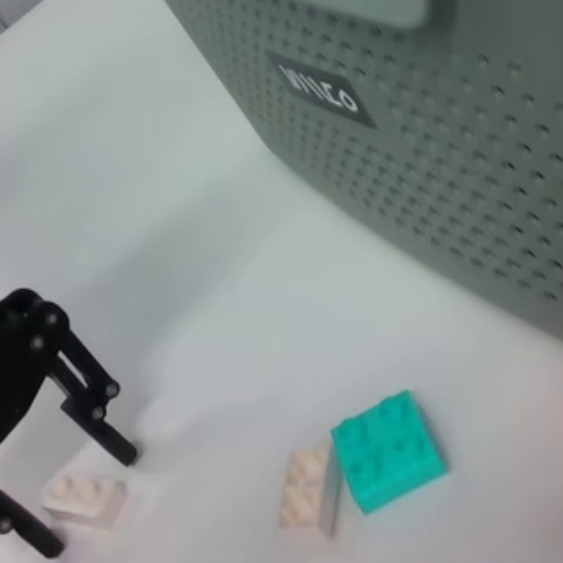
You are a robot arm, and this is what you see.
Question: To move the view from the small white block at (85, 500) over to the teal block at (388, 455), should the camera pan right or left?
[a] right
[b] left
Answer: a

Question: Which appears later when sweeping across the photo from left to right, the teal block at (388, 455) or the small white block at (85, 500)?
[a] the teal block
[b] the small white block
Answer: a

